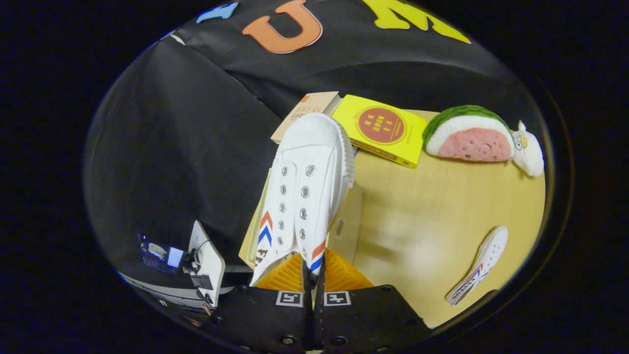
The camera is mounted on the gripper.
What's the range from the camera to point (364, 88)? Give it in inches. 19.5 inches
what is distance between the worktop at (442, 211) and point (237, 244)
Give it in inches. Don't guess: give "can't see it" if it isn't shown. 47.7 inches
